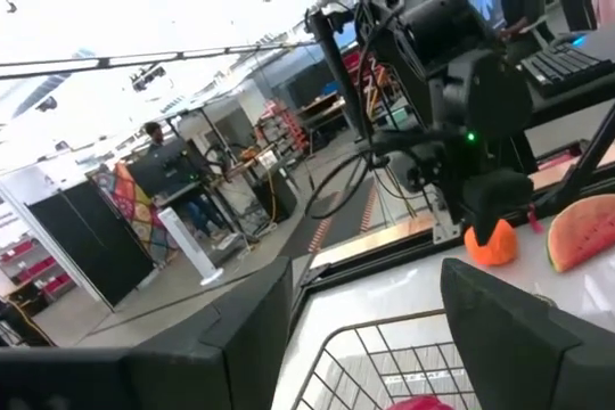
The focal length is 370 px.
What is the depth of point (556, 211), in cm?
58.5
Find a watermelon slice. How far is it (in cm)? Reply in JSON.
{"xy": [606, 218], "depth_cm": 44.1}
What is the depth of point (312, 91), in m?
5.110
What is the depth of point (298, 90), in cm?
508.4
